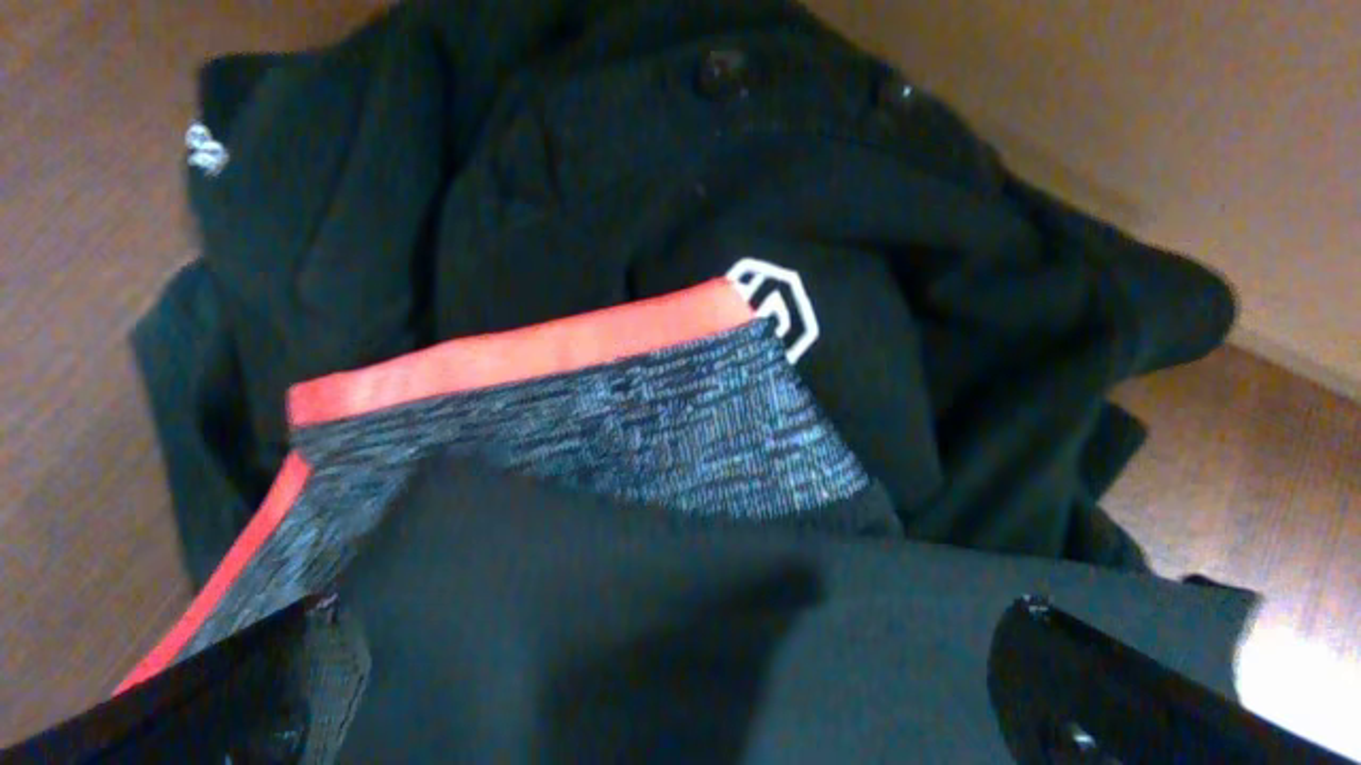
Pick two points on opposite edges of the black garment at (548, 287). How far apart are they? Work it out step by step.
Actual size ~ 31.4 cm
Opposite edges: (170, 293), (1216, 278)
Size in the image = sqrt((1216 - 170)**2 + (293 - 278)**2) = 1046 px
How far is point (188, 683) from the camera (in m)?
0.066
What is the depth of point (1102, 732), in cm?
7.2
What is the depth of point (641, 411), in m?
0.122
